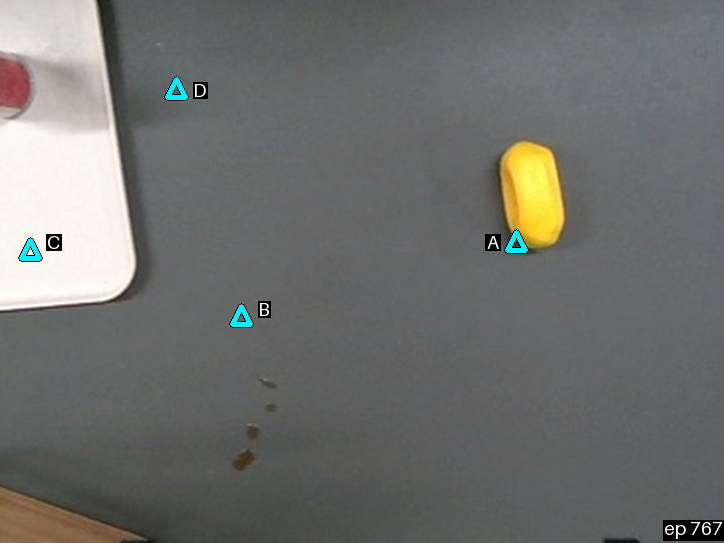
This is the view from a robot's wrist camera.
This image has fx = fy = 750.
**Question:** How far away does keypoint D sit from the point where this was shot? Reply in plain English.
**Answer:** Maybe 0.619 metres.

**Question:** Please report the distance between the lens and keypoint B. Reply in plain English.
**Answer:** Somewhere near 0.638 metres.

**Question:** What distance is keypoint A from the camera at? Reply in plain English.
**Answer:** Its depth is about 0.607 metres.

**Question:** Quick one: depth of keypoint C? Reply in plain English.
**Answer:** Estimated at 0.648 metres.

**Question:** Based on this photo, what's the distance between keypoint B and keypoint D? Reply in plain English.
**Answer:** Estimated: 0.190 metres.

